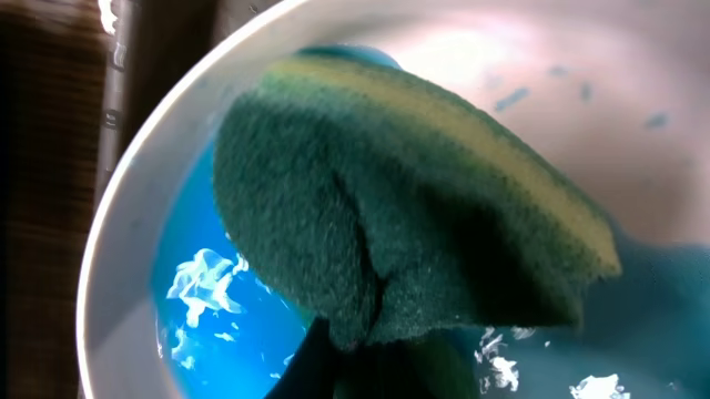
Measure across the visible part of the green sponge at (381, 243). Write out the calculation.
Real size ≈ 6.1 cm
Endpoints: (320, 316), (488, 117)
Size in pixels = √((488 - 320)² + (316 - 117)²) = 260 px
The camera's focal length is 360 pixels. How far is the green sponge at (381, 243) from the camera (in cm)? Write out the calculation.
Depth = focal length × real size / size in pixels = 360 × 6.1 / 260 = 8.4 cm
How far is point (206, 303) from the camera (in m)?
0.096
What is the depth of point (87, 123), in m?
0.088
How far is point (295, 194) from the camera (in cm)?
8.2
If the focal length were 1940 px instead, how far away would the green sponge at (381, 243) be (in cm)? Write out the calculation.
Depth = focal length × real size / size in pixels = 1940 × 6.1 / 260 = 45.5 cm
